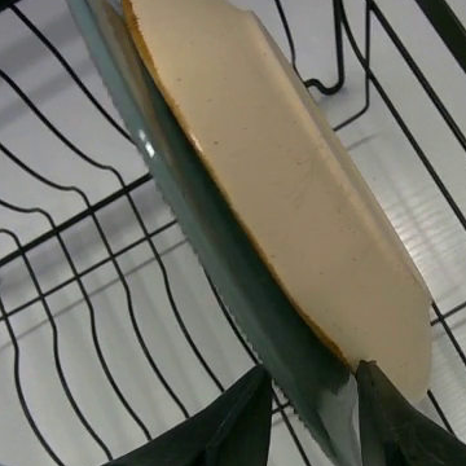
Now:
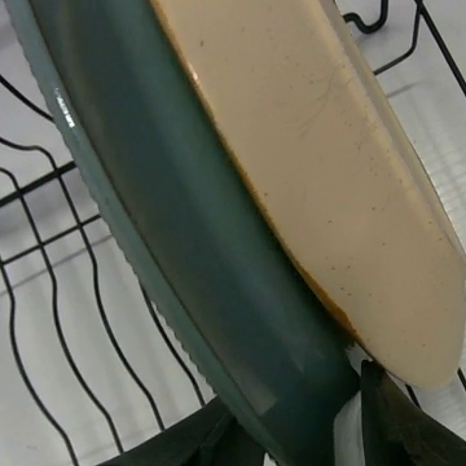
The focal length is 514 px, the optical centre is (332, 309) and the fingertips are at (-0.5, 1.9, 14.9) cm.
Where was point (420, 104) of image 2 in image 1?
[379, 153]
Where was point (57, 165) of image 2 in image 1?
[56, 224]
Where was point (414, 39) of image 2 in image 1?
[367, 99]
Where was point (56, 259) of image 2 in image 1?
[56, 310]
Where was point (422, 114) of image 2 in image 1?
[379, 162]
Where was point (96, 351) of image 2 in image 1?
[95, 391]
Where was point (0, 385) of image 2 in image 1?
[6, 428]
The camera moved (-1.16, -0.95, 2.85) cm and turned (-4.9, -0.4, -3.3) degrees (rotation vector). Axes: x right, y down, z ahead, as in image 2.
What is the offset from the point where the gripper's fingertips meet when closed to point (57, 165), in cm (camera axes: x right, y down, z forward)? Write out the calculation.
Same point in image 1: (56, 224)
Lens distortion: small
With the camera's turn undone = (56, 224) rotated by (4.9, 0.4, 3.3) degrees = (62, 162)
Shift in x = 62 − 57 = 5 px, too small to triangulate
Depth ≈ 32.2 cm
Right of the camera ≈ -17.5 cm
Down from the camera ≈ -9.2 cm
From the fingertips = (right, down, depth) − fingertips = (-17.5, -9.2, 32.2) − (-0.5, 1.9, 14.9) = (-17.0, -11.1, 17.3) cm
Between the fingers? no
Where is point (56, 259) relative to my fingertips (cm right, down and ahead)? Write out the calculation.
Same point in image 1: (56, 310)
Lens distortion: small
With the camera's turn undone = (56, 310) rotated by (4.9, 0.4, 3.3) degrees = (61, 250)
Shift in y = 250 − 259 = -9 px, too small to triangulate
Depth ≈ 31.6 cm
Right of the camera ≈ -17.2 cm
Down from the camera ≈ -3.1 cm
From the fingertips = (right, down, depth) − fingertips = (-17.2, -3.1, 31.6) − (-0.5, 1.9, 14.9) = (-16.7, -5.0, 16.7) cm
Between the fingers? no
